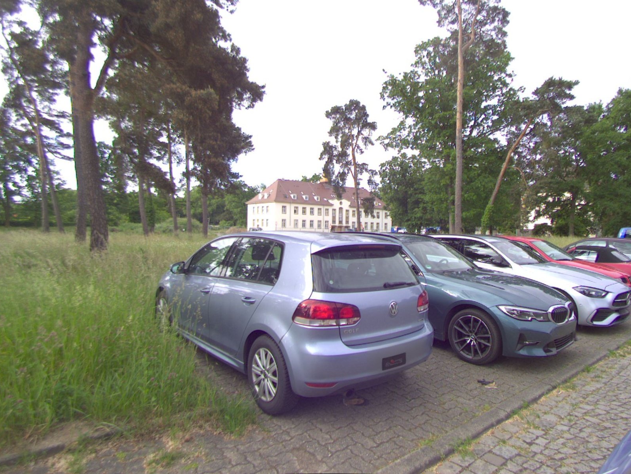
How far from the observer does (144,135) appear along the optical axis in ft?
36.1

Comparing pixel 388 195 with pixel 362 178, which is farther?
pixel 388 195

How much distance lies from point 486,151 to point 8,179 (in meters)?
91.0

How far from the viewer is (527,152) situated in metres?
48.0

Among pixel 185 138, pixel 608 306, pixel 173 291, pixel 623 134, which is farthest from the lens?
pixel 623 134

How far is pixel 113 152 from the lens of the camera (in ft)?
33.1

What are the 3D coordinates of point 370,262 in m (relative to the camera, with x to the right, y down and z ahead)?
(0.54, 0.24, 3.81)

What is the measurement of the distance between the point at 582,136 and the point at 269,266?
6679cm

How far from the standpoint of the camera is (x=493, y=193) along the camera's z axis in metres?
48.2

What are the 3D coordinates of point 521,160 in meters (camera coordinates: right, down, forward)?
(25.70, -9.16, 47.62)

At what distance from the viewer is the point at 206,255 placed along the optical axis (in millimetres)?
4633

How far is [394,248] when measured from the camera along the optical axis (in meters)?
3.77

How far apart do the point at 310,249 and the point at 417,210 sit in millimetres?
74109

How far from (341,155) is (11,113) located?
5720 centimetres

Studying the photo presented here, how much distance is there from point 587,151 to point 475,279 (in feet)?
199

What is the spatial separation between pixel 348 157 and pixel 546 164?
28.4 meters

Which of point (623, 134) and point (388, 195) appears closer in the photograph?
point (623, 134)

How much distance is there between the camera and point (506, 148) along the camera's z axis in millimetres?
48281

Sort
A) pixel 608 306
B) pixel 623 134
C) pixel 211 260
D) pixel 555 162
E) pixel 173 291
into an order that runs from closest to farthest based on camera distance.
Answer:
1. pixel 211 260
2. pixel 173 291
3. pixel 608 306
4. pixel 555 162
5. pixel 623 134

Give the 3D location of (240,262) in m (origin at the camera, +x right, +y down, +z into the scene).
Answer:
(-0.77, 0.25, 4.07)

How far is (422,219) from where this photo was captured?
75.1m

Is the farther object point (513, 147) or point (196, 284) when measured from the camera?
point (513, 147)

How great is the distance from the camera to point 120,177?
10891 millimetres
